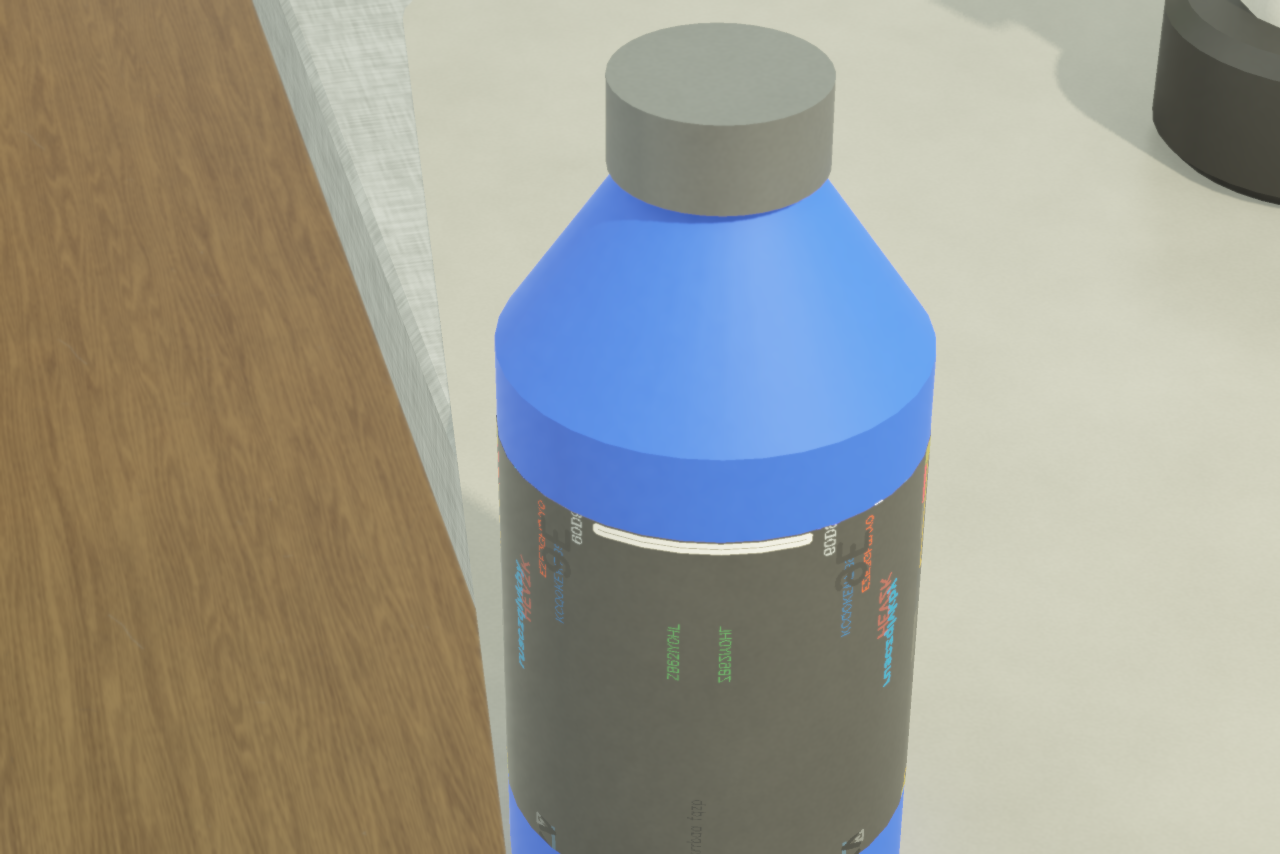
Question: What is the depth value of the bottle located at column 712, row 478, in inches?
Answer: The camera is 13.9 inches from the bottle located at column 712, row 478.

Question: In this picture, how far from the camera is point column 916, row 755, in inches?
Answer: Approximately 17.5 inches.

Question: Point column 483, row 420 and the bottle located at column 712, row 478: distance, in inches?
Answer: 6.9 inches

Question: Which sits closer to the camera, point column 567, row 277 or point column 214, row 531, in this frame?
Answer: Point column 567, row 277.

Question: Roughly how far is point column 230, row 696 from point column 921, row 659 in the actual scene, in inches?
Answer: Straight line: 58.8 inches.

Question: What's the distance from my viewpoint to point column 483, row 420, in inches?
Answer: Somewhere near 20.7 inches.

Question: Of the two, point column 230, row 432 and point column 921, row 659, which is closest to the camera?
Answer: Closer: point column 921, row 659

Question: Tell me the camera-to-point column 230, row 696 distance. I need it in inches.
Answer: Estimated at 75.3 inches.

